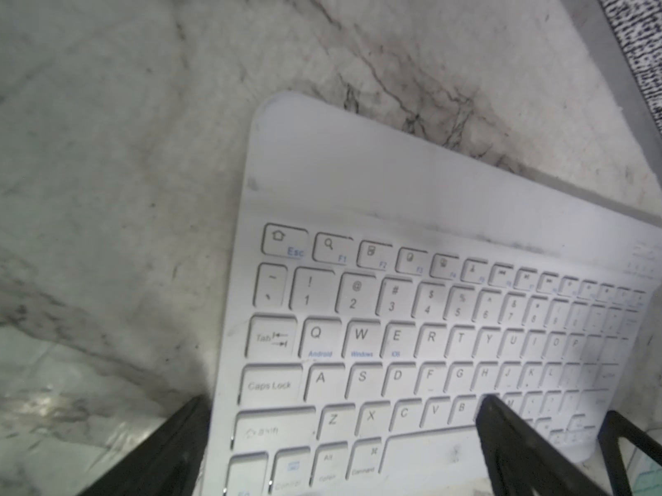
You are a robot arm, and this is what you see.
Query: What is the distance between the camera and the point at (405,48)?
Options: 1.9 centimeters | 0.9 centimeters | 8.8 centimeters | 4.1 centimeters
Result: 8.8 centimeters
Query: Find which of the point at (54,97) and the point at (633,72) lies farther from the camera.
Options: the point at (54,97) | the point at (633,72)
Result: the point at (633,72)
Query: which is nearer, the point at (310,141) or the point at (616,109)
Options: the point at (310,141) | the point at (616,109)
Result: the point at (310,141)
